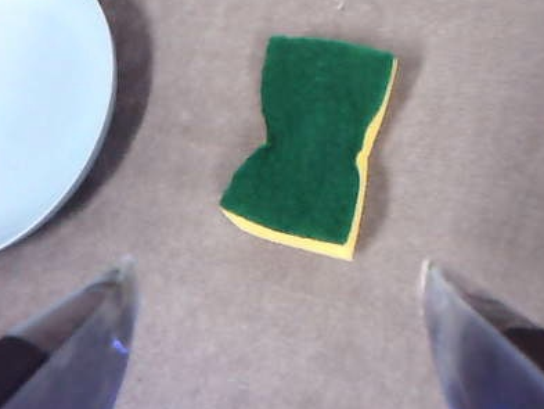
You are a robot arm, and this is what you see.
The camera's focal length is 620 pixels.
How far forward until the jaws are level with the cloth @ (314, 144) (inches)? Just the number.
7
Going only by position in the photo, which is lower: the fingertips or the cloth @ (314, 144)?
the fingertips
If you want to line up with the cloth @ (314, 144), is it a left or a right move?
right
